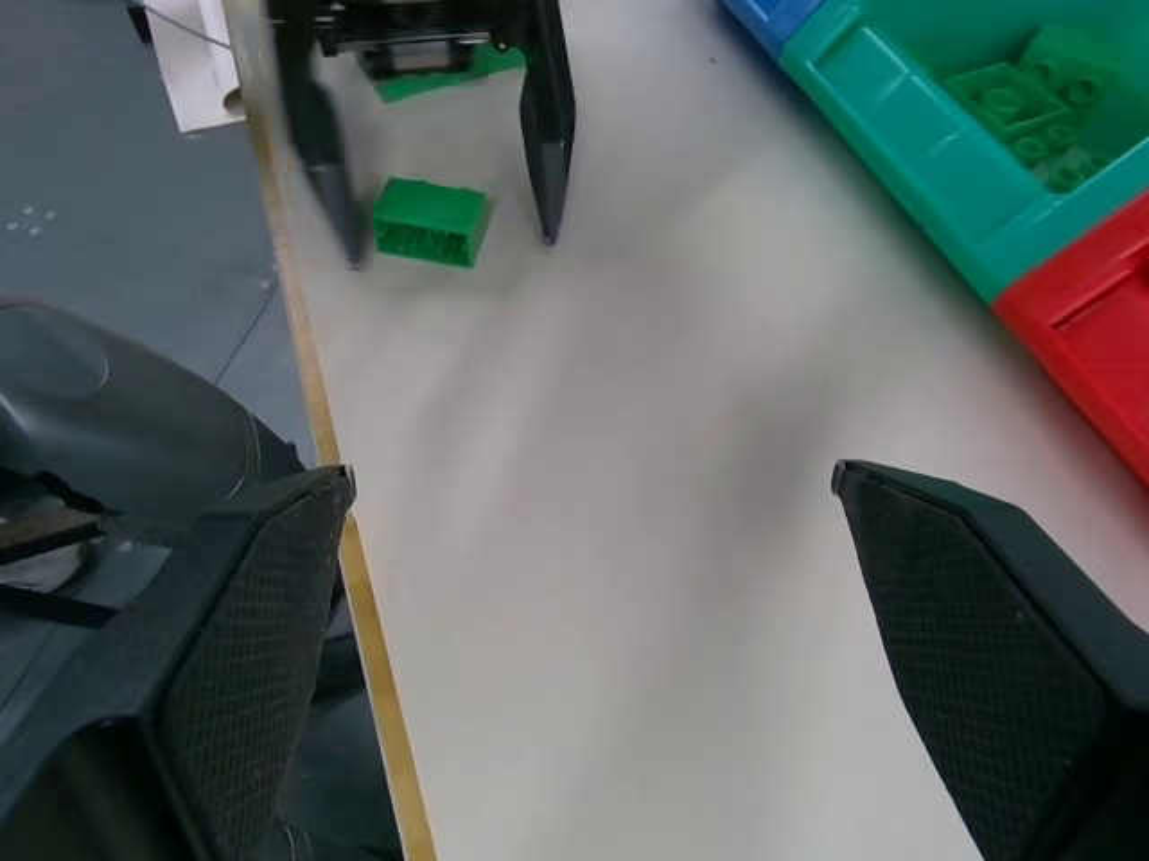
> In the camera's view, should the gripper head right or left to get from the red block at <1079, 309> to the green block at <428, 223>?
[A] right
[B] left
B
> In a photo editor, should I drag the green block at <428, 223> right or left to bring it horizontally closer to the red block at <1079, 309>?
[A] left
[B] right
B
